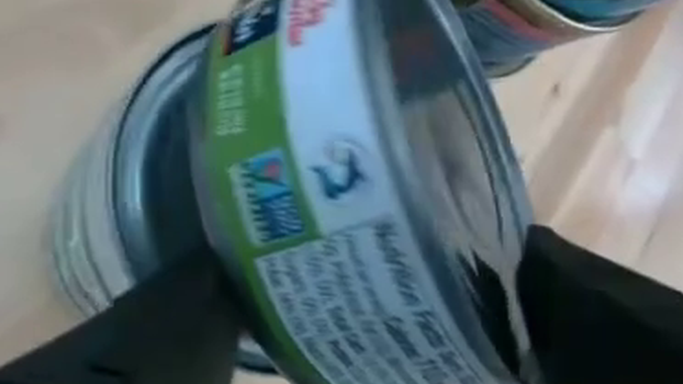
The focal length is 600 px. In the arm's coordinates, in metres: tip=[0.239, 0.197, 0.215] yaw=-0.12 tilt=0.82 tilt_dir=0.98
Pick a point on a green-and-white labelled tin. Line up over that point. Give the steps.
Green-and-white labelled tin: at (357, 243)
Going straight down, the gripper lands at: (379, 260)
Offset right in the picture ≈ -0.019 m
Offset up in the picture ≈ -0.004 m
Picture right, in the arm's axes = (cos(yaw), sin(yaw)) = (cos(-0.12), sin(-0.12)) = (0.993, -0.120)
Picture up, in the arm's axes = (-sin(yaw), cos(yaw)) = (0.120, 0.993)
Move = offset right * picture right + offset up * picture up = -0.019 * (0.993, -0.120) + (-0.004) * (0.120, 0.993) = (-0.019, -0.002) m
New position = tip + move = (0.239, 0.197) + (-0.019, -0.002) = (0.220, 0.195) m
Distance to move = sqrt((-0.019)^2 + (-0.002)^2) = 0.019 m
Lined up to begin with (within 0.02 m)? 0.019 < 0.02, so yes
